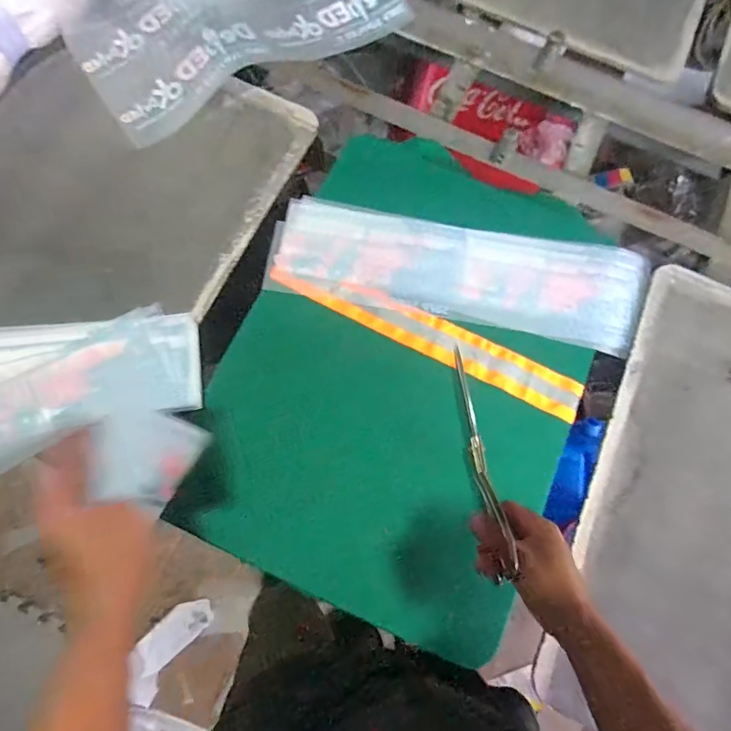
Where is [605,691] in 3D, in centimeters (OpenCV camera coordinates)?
(18.7, 25.3, 36.6)

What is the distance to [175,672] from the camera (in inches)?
45.20

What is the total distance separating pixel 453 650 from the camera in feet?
1.628

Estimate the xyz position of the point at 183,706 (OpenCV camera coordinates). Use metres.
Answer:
(-0.438, 0.820, 1.135)

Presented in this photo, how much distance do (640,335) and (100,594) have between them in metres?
0.637

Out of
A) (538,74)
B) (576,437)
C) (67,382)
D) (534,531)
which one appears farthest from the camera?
(538,74)

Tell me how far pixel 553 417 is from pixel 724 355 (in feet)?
0.777

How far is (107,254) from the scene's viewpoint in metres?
0.610

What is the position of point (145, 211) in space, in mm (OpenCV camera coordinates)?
(-292, -205, 628)

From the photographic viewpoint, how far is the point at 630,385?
0.584m

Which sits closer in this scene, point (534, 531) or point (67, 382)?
point (534, 531)

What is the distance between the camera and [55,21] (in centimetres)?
63.0

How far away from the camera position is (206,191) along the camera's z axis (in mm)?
639

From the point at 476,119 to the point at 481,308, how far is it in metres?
0.891

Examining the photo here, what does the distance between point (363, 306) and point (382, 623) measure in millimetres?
362

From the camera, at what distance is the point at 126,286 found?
1.962 ft

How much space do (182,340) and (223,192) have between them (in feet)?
0.748

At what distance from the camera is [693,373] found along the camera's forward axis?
59.1 centimetres

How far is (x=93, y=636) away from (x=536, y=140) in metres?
1.333

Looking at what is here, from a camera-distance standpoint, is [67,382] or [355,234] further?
[355,234]

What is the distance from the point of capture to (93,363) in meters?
0.514

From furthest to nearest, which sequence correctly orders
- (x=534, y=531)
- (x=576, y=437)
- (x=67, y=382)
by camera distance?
(x=576, y=437), (x=67, y=382), (x=534, y=531)

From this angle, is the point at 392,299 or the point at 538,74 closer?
the point at 392,299
